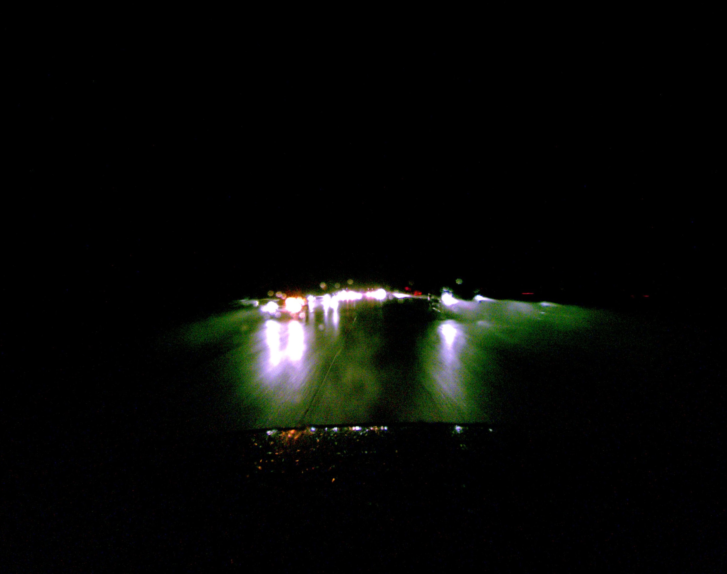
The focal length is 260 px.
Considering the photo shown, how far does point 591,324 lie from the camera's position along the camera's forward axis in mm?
8906

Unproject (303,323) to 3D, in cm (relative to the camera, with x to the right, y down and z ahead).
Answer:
(-338, 202, 1458)

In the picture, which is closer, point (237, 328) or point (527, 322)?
point (527, 322)

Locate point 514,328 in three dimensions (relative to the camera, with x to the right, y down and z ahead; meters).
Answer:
(5.99, 1.64, 10.33)

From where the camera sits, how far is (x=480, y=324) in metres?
11.5

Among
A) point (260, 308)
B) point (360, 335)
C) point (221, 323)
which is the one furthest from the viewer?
point (260, 308)

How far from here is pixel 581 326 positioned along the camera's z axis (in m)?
9.11

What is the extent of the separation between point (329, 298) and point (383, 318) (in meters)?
30.6

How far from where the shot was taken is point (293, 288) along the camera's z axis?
71.6m

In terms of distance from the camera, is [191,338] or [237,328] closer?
[191,338]

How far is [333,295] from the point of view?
4564 centimetres

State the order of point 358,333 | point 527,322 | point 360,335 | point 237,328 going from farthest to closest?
point 237,328 → point 527,322 → point 358,333 → point 360,335

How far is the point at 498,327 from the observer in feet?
34.9

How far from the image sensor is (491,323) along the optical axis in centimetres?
1189

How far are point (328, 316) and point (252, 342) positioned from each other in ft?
27.8

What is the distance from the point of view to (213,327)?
45.2 ft

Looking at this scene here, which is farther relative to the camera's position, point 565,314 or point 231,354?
point 565,314

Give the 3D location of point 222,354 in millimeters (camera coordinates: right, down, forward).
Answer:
(-4035, 1925, 7475)

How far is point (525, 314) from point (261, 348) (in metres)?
12.0

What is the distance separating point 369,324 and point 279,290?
53669 mm

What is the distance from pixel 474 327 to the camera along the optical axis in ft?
36.1

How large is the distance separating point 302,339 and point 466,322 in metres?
7.72

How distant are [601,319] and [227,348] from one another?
12251 mm
